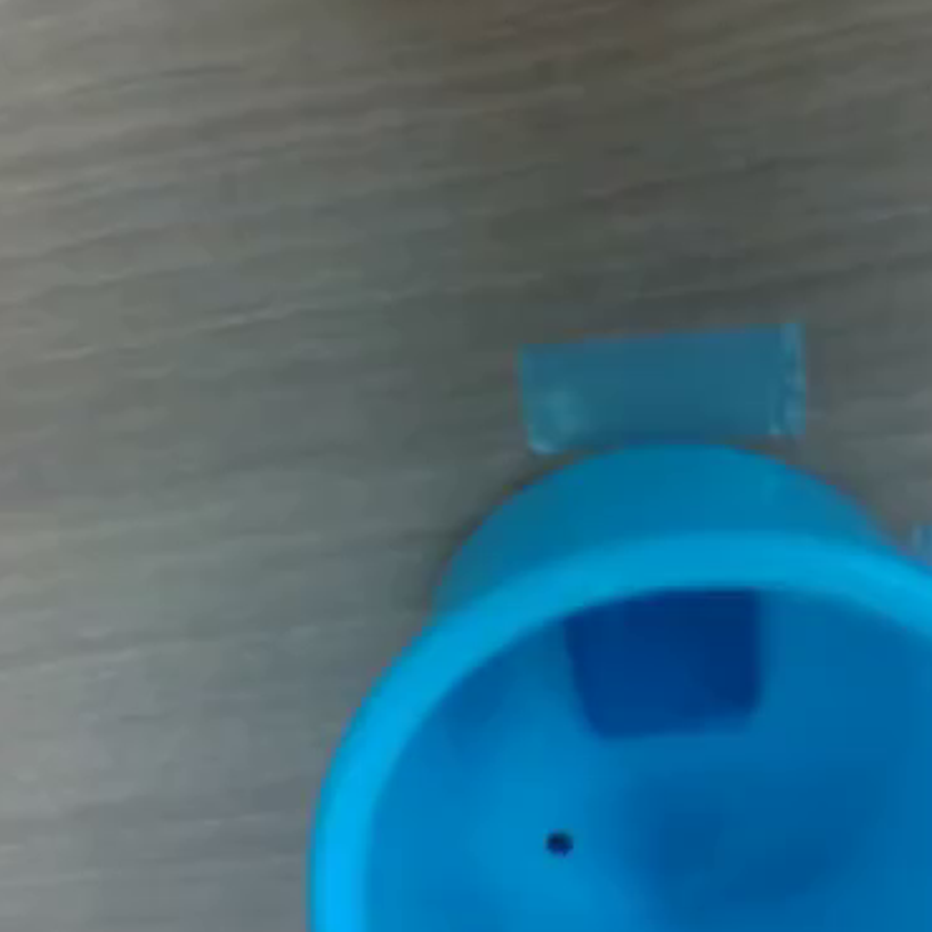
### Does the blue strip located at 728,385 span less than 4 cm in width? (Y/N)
Y.

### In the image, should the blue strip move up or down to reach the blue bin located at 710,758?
down

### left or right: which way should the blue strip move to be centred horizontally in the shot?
left

